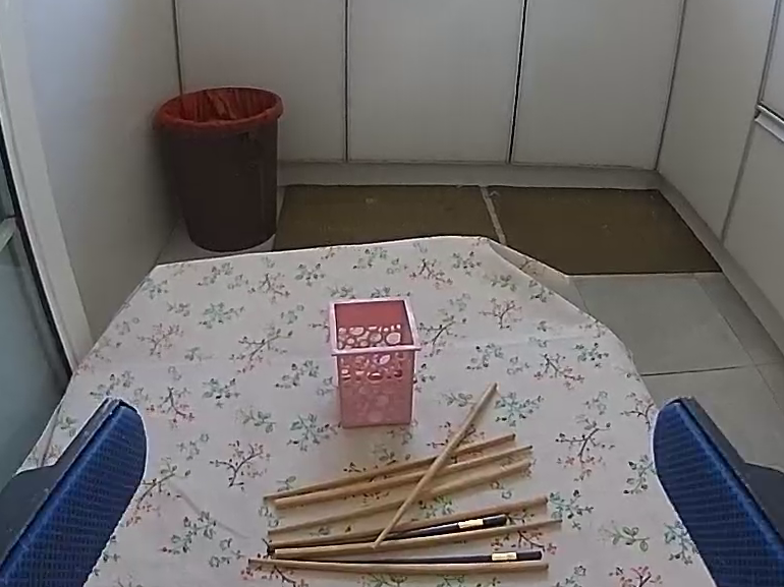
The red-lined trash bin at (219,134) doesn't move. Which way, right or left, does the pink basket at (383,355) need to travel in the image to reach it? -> Left
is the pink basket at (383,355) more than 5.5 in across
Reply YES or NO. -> NO
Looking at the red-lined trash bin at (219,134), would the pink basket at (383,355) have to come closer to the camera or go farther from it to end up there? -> Farther
